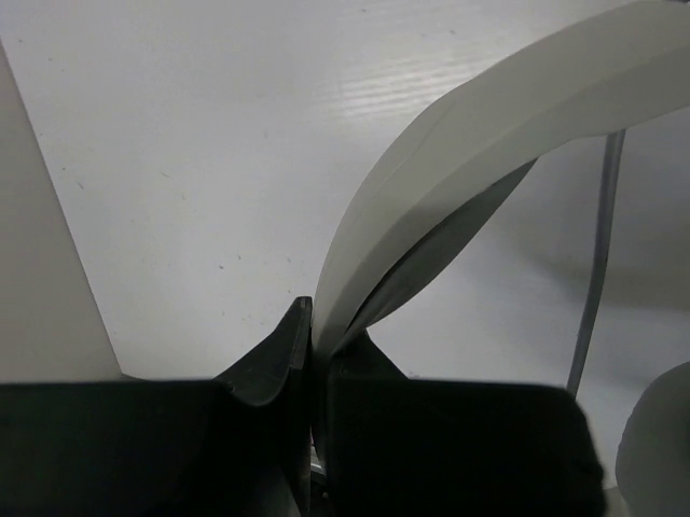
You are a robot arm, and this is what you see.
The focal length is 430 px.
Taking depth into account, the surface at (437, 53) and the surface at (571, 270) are 14.8 cm apart.
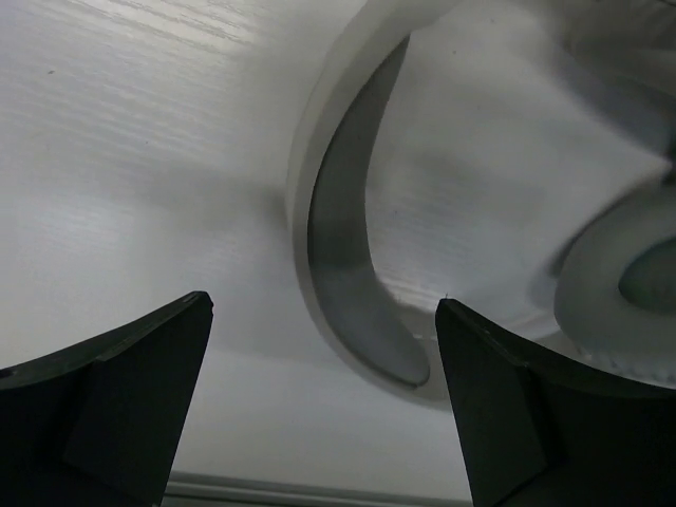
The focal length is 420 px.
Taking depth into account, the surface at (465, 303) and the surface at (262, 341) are 10.6 cm apart.
